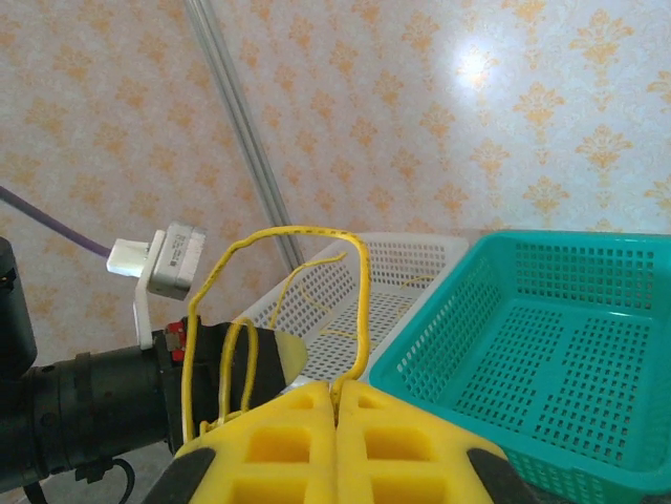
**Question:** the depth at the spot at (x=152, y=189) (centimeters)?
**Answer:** 75.1 cm

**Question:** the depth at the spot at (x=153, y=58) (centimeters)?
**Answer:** 73.5 cm

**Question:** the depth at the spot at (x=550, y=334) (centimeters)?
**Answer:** 54.7 cm

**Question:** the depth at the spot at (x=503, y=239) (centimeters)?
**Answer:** 61.1 cm

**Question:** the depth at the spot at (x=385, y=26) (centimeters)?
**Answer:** 59.4 cm

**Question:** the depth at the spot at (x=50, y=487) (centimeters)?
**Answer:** 56.6 cm

